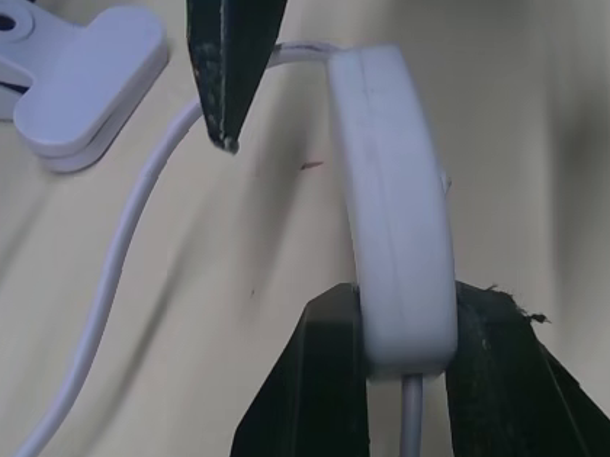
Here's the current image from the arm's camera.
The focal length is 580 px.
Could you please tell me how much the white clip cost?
The photo can't show its price.
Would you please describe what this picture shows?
Dark gripper fingers are around a white, rounded block-like object with a pale cord at each end, above a light surface with a white clip in the upper left corner.
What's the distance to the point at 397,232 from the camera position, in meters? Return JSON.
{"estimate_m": 0.08}
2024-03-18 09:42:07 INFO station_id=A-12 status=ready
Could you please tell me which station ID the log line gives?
The station ID is A-12.
